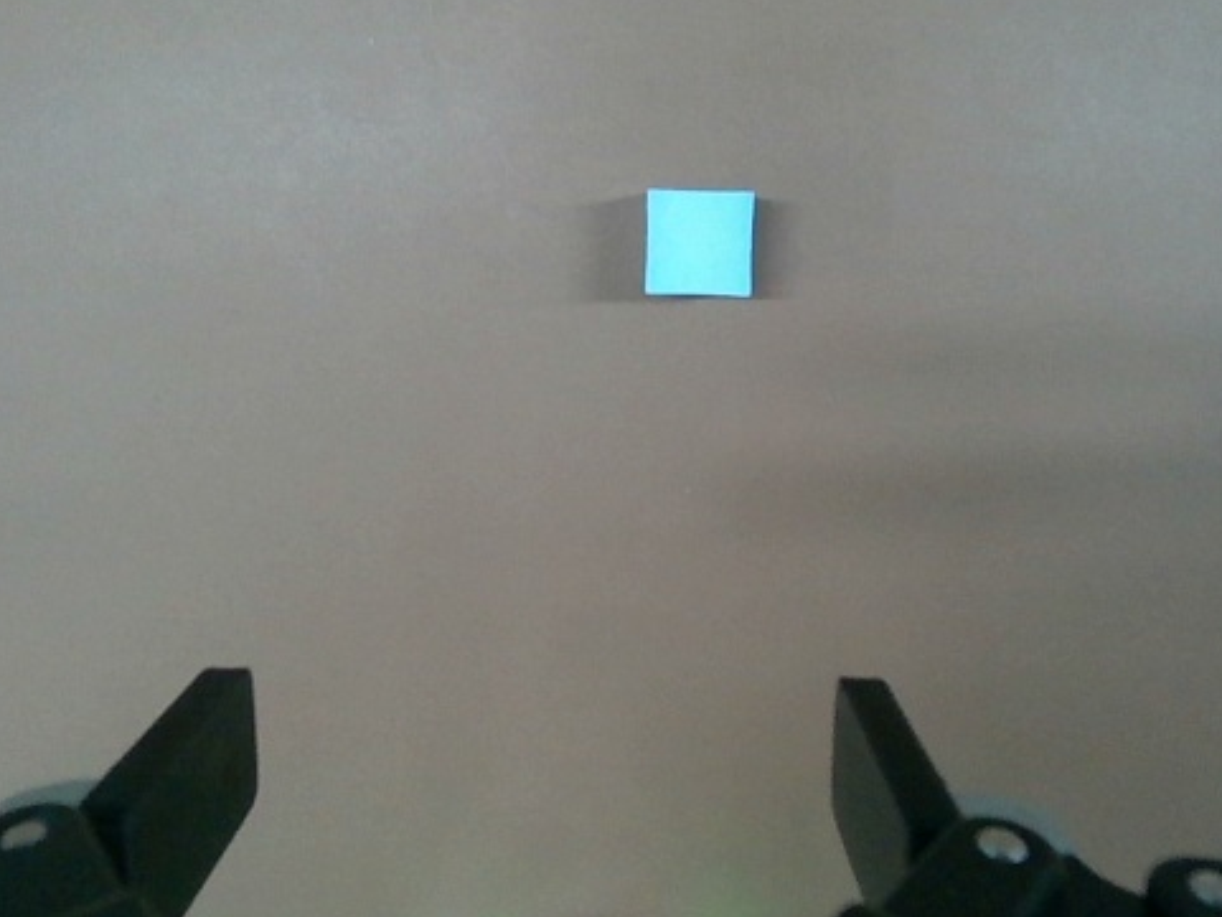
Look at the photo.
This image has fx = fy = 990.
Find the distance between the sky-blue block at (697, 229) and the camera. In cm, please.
56.0 cm.
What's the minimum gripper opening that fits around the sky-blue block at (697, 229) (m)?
0.061 m.
